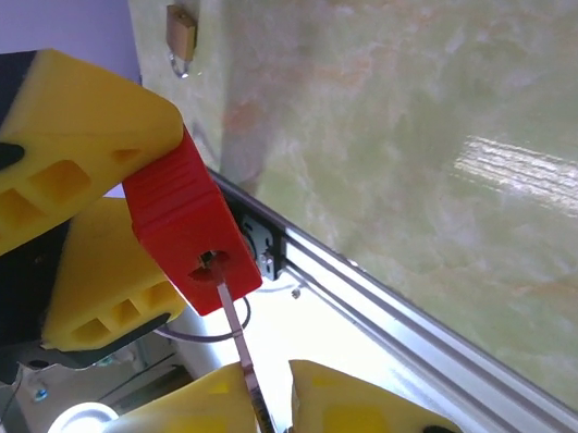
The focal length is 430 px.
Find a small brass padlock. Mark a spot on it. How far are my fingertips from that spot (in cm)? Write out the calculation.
Where the fingertips would meet: at (271, 382), depth ~ 9.3 cm
Small brass padlock: at (181, 27), depth ~ 43.2 cm
Forward = object depth - fingertip depth = 43.2 - 9.3 = 33.9 cm
Right of the fingertips ~ -8.6 cm
Down from the fingertips ~ -23.0 cm
Distance = sqrt(forward**2 + right**2 + down**2) = sqrt(33.9**2 + (-8.6)**2 + (-23.0)**2) = 41.9 cm
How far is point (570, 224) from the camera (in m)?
0.21
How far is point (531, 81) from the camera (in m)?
0.20
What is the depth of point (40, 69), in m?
0.10
